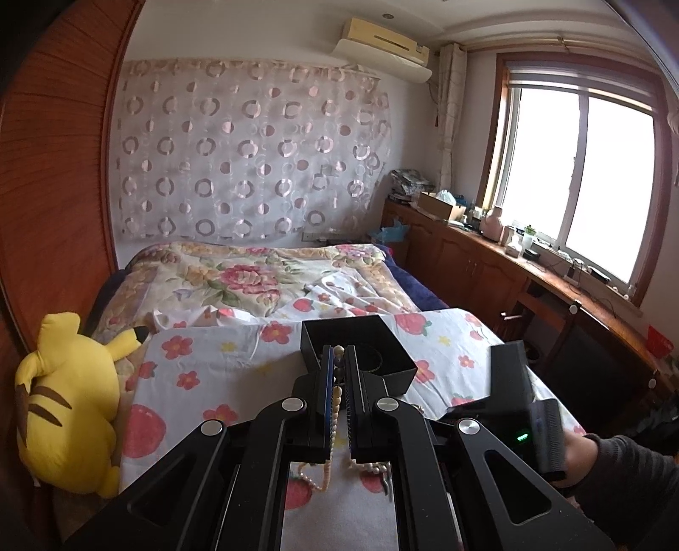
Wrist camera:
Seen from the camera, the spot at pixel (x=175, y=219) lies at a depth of 1.7 meters.
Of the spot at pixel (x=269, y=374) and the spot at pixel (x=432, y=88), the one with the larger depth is the spot at pixel (x=432, y=88).
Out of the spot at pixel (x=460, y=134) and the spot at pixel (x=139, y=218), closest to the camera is the spot at pixel (x=139, y=218).
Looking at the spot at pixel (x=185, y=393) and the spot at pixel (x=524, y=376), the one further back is the spot at pixel (x=185, y=393).
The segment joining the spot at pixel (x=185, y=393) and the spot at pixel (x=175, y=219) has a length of 1.9 meters.
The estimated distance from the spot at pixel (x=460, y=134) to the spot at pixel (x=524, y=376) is 2.4 meters.
